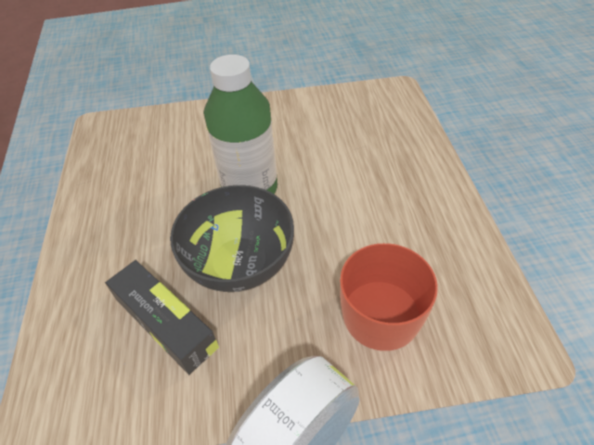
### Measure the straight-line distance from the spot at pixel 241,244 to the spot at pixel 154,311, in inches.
3.9 inches

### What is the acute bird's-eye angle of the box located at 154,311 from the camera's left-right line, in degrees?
43 degrees

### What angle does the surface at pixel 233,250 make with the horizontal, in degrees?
0 degrees

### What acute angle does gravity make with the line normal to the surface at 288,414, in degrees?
6 degrees

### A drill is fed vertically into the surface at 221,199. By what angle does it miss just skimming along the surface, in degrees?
11 degrees

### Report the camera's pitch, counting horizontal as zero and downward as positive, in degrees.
50 degrees

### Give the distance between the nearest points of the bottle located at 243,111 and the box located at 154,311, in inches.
4.1 inches

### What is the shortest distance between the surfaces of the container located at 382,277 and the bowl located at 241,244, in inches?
1.8 inches

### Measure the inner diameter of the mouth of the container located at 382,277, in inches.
2.5 inches

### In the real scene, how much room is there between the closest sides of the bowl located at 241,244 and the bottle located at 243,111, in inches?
0.6 inches

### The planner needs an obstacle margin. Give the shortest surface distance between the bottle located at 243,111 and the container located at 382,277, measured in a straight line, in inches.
4.8 inches

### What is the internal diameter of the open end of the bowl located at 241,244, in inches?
3.7 inches

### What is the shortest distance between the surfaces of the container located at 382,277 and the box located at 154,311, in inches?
3.7 inches

